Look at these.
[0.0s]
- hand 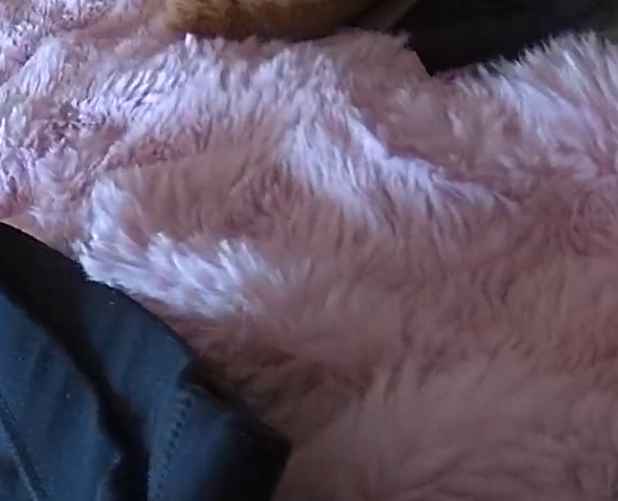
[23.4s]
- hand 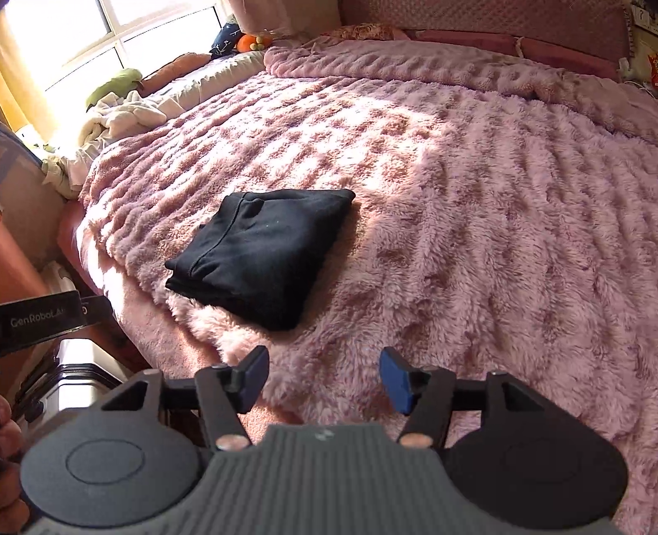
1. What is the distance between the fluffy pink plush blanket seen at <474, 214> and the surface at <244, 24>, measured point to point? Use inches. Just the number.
67.3
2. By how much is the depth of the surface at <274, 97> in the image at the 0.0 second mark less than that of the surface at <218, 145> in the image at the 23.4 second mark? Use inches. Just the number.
18.6
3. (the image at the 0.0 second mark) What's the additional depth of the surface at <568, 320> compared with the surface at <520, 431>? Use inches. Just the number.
1.4
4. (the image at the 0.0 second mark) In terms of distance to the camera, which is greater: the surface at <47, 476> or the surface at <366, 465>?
surface at <47, 476>
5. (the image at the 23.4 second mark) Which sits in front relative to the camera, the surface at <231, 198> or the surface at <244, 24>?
surface at <231, 198>
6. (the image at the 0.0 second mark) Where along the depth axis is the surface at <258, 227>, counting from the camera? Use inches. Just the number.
8.1
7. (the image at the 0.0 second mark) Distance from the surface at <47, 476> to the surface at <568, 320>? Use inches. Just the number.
5.3
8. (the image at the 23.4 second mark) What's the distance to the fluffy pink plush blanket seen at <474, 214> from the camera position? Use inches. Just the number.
14.8
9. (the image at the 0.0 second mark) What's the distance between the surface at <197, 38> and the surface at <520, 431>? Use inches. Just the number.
8.3
